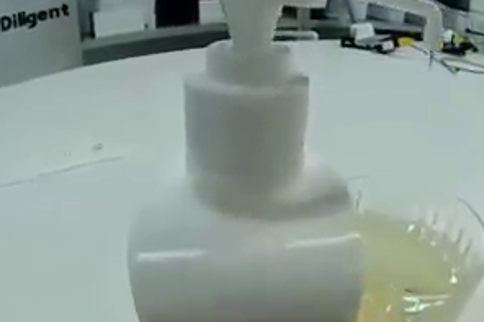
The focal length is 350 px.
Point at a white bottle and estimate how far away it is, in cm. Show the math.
Position in the image: (246, 247)
Endpoints: (129, 257), (360, 257)
Span in pixels = 360 − 129 = 231 px
True span ≈ 5.4 cm
Distance = focal length × true span ÷ span in pixels = 350 × 5.4 ÷ 231 = 8.2 cm
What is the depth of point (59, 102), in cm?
58.5
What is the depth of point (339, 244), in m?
0.079
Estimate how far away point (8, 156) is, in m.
0.390
